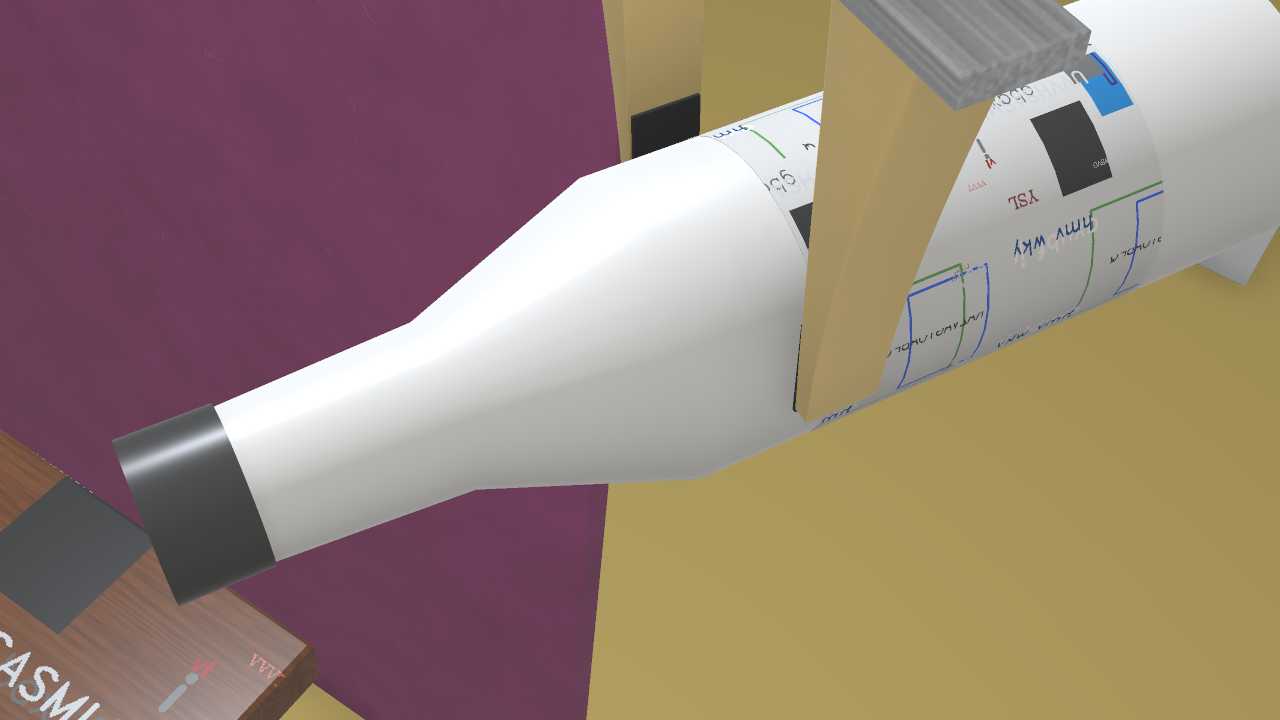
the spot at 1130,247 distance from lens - 11 inches
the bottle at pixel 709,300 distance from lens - 10 inches
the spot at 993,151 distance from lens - 11 inches
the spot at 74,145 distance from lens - 37 inches
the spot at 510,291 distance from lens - 10 inches
